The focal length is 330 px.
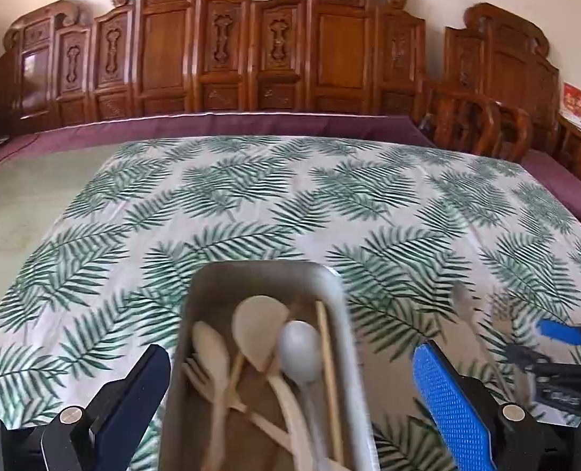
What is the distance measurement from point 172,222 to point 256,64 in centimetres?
100.0

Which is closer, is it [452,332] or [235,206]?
[452,332]

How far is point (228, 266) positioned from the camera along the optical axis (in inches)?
10.62

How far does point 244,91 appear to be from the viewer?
3.928ft

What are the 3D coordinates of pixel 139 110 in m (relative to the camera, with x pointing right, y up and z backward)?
(-0.630, 0.533, -1.208)

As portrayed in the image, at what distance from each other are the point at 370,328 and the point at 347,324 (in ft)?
0.220

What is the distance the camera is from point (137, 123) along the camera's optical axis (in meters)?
1.115

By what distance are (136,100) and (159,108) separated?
115 mm

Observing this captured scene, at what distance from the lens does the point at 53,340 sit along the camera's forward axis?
0.805 ft

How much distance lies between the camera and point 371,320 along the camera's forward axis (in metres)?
0.294

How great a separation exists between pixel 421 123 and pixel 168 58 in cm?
103.9

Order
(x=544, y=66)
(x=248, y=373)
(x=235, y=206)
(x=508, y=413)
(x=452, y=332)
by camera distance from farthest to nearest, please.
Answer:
(x=544, y=66) → (x=235, y=206) → (x=452, y=332) → (x=248, y=373) → (x=508, y=413)

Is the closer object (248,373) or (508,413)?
(508,413)

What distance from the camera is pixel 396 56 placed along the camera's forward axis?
114.6 centimetres

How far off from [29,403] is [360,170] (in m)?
0.569

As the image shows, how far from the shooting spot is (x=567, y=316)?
0.295 m

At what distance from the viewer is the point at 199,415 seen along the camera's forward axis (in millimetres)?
207

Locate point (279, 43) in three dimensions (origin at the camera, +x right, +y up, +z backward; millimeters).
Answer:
(-43, 756, -1131)

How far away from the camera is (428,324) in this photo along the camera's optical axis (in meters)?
0.291

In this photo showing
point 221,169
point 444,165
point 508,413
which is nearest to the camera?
point 508,413

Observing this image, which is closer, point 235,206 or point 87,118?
point 235,206

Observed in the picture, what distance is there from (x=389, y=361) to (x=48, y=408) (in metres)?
0.300

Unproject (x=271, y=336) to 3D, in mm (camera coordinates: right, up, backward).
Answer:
(-15, -78, -246)
